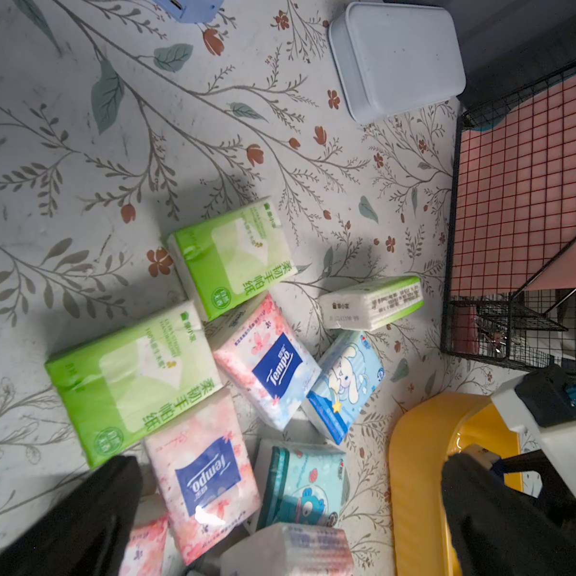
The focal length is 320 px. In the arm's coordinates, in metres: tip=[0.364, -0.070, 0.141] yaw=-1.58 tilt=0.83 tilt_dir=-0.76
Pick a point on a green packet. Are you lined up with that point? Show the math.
Green packet: at (135, 378)
Where the gripper would land if lowered vertically: (177, 406)
Error right in the picture ≈ -0.022 m
Error up in the picture ≈ 0.017 m
Picture right, in the arm's axes = (cos(yaw), sin(yaw)) = (cos(-1.58), sin(-1.58)) = (-0.009, -1.000)
Picture up, in the arm's axes = (-sin(yaw), cos(yaw)) = (1.000, -0.009)
Move = error right × picture right + error up × picture up = -0.022 × (-0.009, -1.000) + 0.017 × (1.000, -0.009) = (0.017, 0.022) m
Target = tip + move = (0.364, -0.070) + (0.017, 0.022) = (0.381, -0.048) m
Distance to move = √(0.017² + 0.022²) = 0.028 m
Lined up (within 0.02 m)? 0.028 ≥ 0.02, so no
